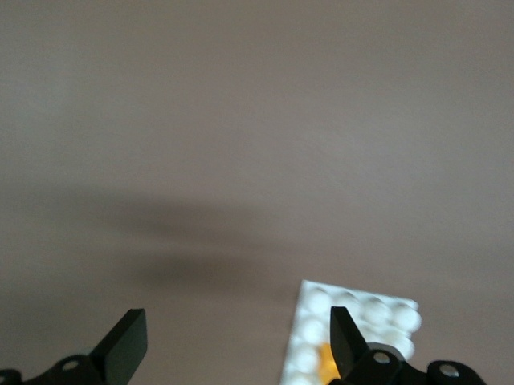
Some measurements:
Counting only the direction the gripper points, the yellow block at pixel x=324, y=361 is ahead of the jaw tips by 6.2 inches.
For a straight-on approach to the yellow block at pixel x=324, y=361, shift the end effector 3.2 inches to the right and 5.1 inches down.
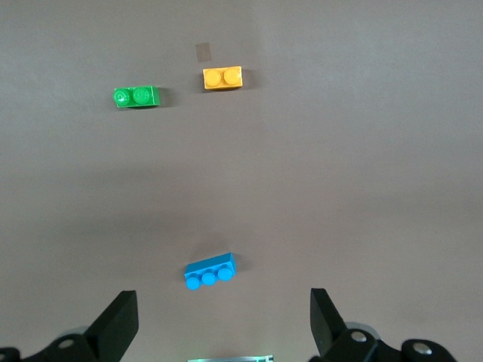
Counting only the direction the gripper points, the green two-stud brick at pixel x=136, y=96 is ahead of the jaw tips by 12.8 inches.
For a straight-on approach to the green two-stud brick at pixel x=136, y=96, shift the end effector 6.4 inches to the left and 6.9 inches up.
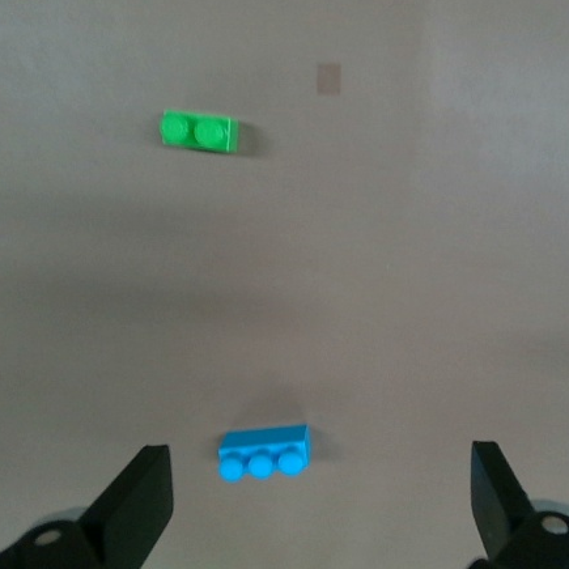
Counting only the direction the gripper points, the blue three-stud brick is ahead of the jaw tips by 14.5 inches.
